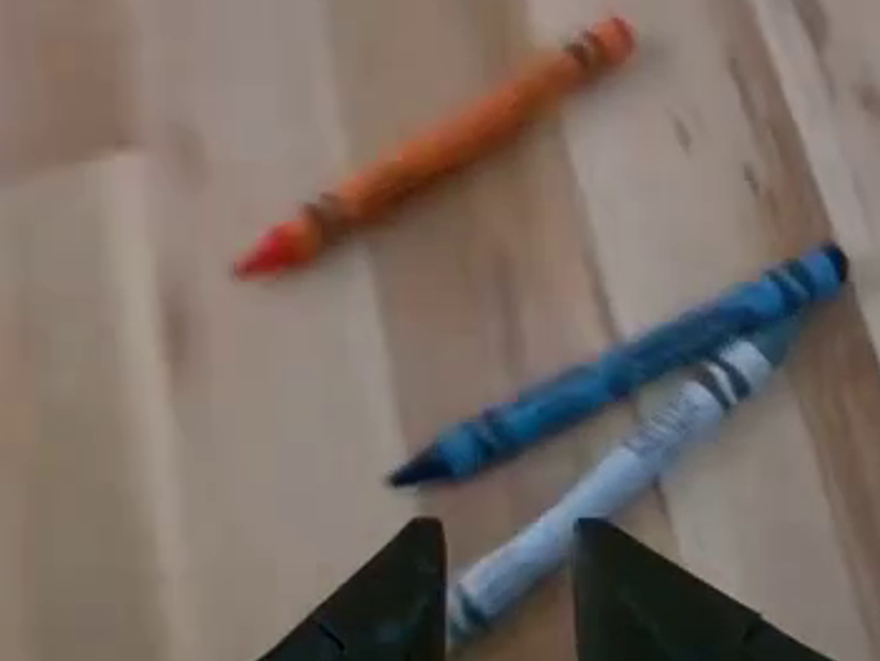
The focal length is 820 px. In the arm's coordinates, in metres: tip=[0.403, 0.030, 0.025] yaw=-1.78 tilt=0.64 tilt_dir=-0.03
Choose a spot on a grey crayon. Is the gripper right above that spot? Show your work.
Grey crayon: pixel (602, 486)
Going straight down, the gripper lands at: (527, 580)
Offset right in the image: about 0.014 m
Offset up in the image: about 0.016 m
Image right, in the arm's axes = (cos(yaw), sin(yaw)) = (cos(-1.78), sin(-1.78)) = (-0.208, -0.978)
Image up, in the arm's axes = (-sin(yaw), cos(yaw)) = (0.978, -0.208)
Move = offset right * image right + offset up * image up = 0.014 * (-0.208, -0.978) + 0.016 * (0.978, -0.208) = (0.013, -0.017) m
Goal = tip + move = (0.403, 0.030) + (0.013, -0.017) = (0.416, 0.013) m
Distance to move = sqrt(0.013^2 + (-0.017)^2) = 0.021 m
Lined up (within 0.02 m)? 0.021 >= 0.02, so no
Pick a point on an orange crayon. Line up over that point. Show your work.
Orange crayon: pixel (436, 147)
Going straight down, the gripper lands at: (527, 580)
Offset right in the image: about -0.015 m
Offset up in the image: about 0.085 m
Image right, in the arm's axes = (cos(yaw), sin(yaw)) = (cos(-1.78), sin(-1.78)) = (-0.208, -0.978)
Image up, in the arm's axes = (-sin(yaw), cos(yaw)) = (0.978, -0.208)
Move = offset right * image right + offset up * image up = -0.015 * (-0.208, -0.978) + 0.085 * (0.978, -0.208) = (0.086, -0.003) m
Goal = tip + move = (0.403, 0.030) + (0.086, -0.003) = (0.489, 0.027) m
Distance to move = sqrt(0.086^2 + (-0.003)^2) = 0.086 m
Already lined up (within 0.02 m)? 0.086 >= 0.02, so no
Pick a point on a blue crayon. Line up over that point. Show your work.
Blue crayon: pixel (624, 360)
Going straight down, the gripper lands at: (527, 580)
Offset right in the image: about 0.019 m
Offset up in the image: about 0.040 m
Image right, in the arm's axes = (cos(yaw), sin(yaw)) = (cos(-1.78), sin(-1.78)) = (-0.208, -0.978)
Image up, in the arm's axes = (-sin(yaw), cos(yaw)) = (0.978, -0.208)
Move = offset right * image right + offset up * image up = 0.019 * (-0.208, -0.978) + 0.040 * (0.978, -0.208) = (0.035, -0.027) m
Goal = tip + move = (0.403, 0.030) + (0.035, -0.027) = (0.438, 0.003) m
Distance to move = sqrt(0.035^2 + (-0.027)^2) = 0.044 m
Already lined up (within 0.02 m)? 0.044 >= 0.02, so no
